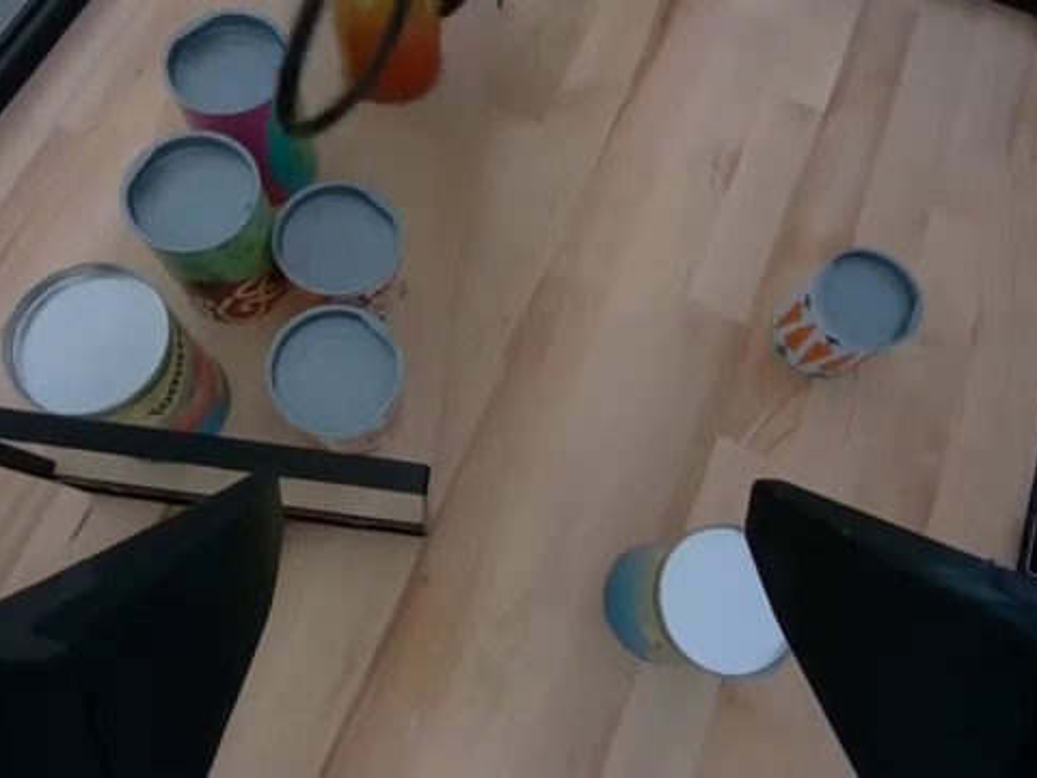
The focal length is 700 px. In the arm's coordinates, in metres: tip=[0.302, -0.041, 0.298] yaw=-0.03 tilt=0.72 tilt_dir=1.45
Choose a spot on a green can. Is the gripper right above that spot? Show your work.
Green can: pixel (195, 206)
Spot straight below the gripper: (442, 623)
Error right in the image ≈ -0.123 m
Error up in the image ≈ 0.175 m
Image right, in the arm's axes = (cos(yaw), sin(yaw)) = (cos(-0.03), sin(-0.03)) = (1.000, -0.030)
Image up, in the arm's axes = (-sin(yaw), cos(yaw)) = (0.030, 1.000)
Move = error right × image right + error up × image up = -0.123 × (1.000, -0.030) + 0.175 × (0.030, 1.000) = (-0.118, 0.179) m
New position = tip + move = (0.302, -0.041) + (-0.118, 0.179) = (0.184, 0.138) m
Distance to move = √((-0.118)² + 0.179²) = 0.214 m
Lined up (within 0.02 m)? 0.214 ≥ 0.02, so no
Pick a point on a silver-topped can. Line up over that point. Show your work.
Silver-topped can: pixel (335, 236)
Spot straight below the gripper: (442, 623)
Error right in the image ≈ -0.061 m
Error up in the image ≈ 0.178 m
Image right, in the arm's axes = (cos(yaw), sin(yaw)) = (cos(-0.03), sin(-0.03)) = (1.000, -0.030)
Image up, in the arm's axes = (-sin(yaw), cos(yaw)) = (0.030, 1.000)
Move = error right × image right + error up × image up = -0.061 × (1.000, -0.030) + 0.178 × (0.030, 1.000) = (-0.056, 0.180) m
New position = tip + move = (0.302, -0.041) + (-0.056, 0.180) = (0.246, 0.139) m
Distance to move = √((-0.056)² + 0.180²) = 0.189 m
Lined up before moving (within 0.02 m)? 0.189 ≥ 0.02, so no
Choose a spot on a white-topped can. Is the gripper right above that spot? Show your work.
White-topped can: pixel (690, 616)
Spot straight below the gripper: (442, 623)
Error right in the image ≈ 0.106 m
Error up in the image ≈ -0.002 m
Image right, in the arm's axes = (cos(yaw), sin(yaw)) = (cos(-0.03), sin(-0.03)) = (1.000, -0.030)
Image up, in the arm's axes = (-sin(yaw), cos(yaw)) = (0.030, 1.000)
Move = error right × image right + error up × image up = 0.106 × (1.000, -0.030) + (-0.002) × (0.030, 1.000) = (0.106, -0.005) m
New position = tip + move = (0.302, -0.041) + (0.106, -0.005) = (0.408, -0.046) m
Distance to move = √(0.106² + (-0.005)²) = 0.106 m
Lined up (within 0.02 m)? 0.106 ≥ 0.02, so no
